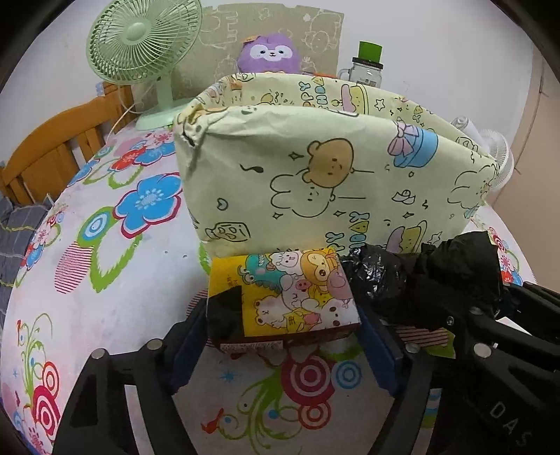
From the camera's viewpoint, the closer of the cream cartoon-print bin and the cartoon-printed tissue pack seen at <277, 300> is the cream cartoon-print bin.
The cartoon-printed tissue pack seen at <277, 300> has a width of 51 mm.
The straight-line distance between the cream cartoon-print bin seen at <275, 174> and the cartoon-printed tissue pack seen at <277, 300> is 59 mm.
